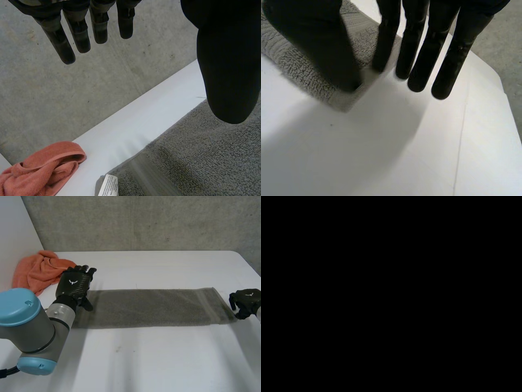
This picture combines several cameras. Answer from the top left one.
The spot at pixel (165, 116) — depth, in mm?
386 millimetres
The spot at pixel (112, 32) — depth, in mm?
643 millimetres
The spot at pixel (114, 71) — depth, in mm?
663 millimetres
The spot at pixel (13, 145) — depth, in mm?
588 millimetres
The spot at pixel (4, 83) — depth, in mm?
560 millimetres
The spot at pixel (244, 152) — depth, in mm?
198 millimetres
